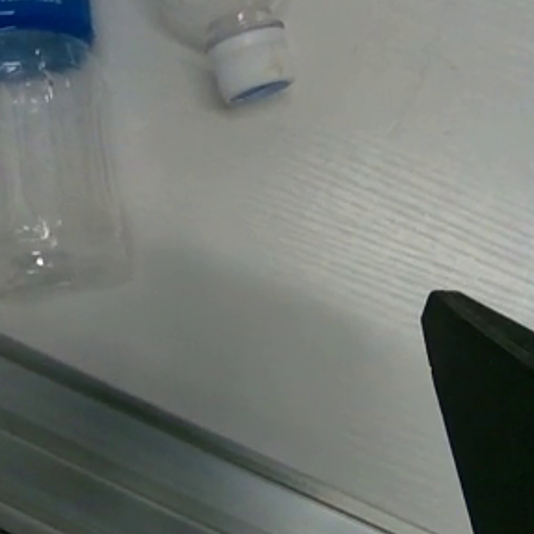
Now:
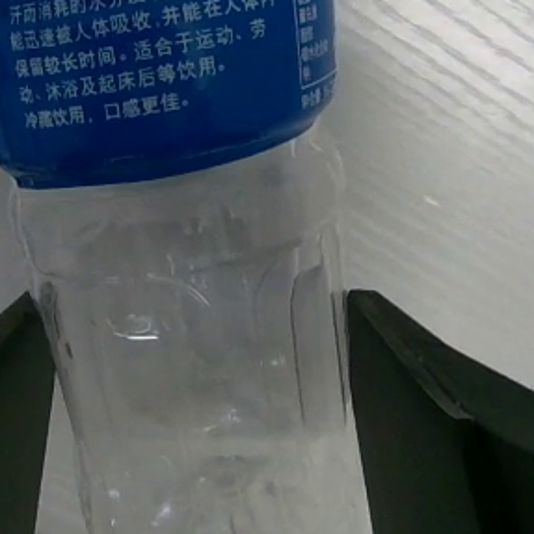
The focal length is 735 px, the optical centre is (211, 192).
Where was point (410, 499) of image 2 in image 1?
on the gripper
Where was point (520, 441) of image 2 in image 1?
on the gripper
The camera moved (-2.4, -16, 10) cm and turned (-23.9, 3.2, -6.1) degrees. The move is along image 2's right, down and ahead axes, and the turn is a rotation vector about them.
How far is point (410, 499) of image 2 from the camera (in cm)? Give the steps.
In image 1: it moves with the camera, so can't triangulate
Estimated depth ≈ 9.4 cm
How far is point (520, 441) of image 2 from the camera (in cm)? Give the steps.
In image 1: it moves with the camera, so can't triangulate
Estimated depth ≈ 7.0 cm
